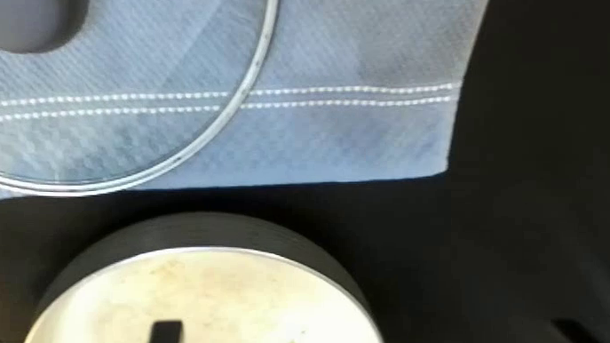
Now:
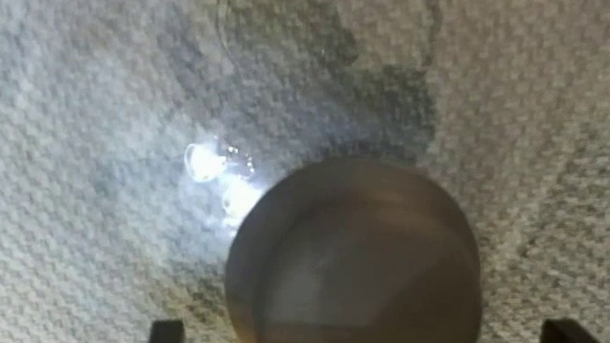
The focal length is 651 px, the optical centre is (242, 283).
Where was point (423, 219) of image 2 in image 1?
out of view
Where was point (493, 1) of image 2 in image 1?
out of view
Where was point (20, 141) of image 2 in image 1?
out of view
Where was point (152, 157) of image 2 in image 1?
out of view
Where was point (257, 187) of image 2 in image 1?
out of view
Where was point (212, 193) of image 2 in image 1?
out of view
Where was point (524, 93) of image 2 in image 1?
out of view
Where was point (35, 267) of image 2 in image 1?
out of view
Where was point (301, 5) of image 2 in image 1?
out of view
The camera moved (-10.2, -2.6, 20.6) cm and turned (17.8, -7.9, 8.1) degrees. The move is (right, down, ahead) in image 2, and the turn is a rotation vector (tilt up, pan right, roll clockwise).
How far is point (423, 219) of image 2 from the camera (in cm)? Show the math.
In image 1: out of view, so can't triangulate
Depth: about 14.1 cm
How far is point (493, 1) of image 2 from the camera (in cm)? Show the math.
In image 1: out of view, so can't triangulate
Depth: about 17.1 cm
